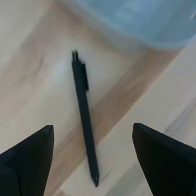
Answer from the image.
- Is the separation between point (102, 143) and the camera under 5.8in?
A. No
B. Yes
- A
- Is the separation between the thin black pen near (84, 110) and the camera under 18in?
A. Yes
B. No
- A
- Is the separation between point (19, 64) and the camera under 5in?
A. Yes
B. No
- B
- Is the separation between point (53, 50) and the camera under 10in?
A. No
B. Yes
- B
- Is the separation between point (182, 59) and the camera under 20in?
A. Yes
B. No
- A
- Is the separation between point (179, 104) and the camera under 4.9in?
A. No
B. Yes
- A
